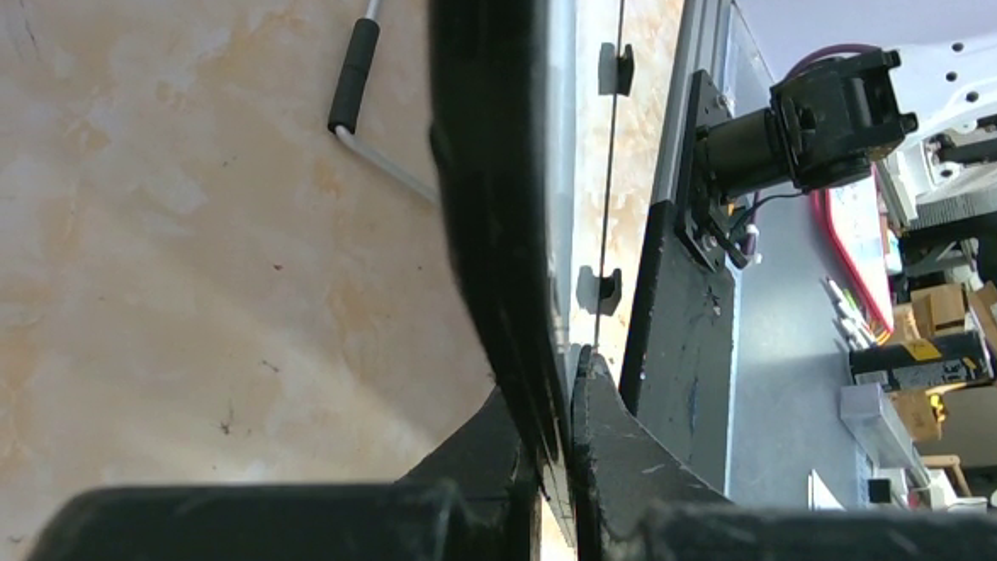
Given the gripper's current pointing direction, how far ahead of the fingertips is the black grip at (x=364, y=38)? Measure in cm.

16.7

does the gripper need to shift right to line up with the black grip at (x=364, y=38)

no

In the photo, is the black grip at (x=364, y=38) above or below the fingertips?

above

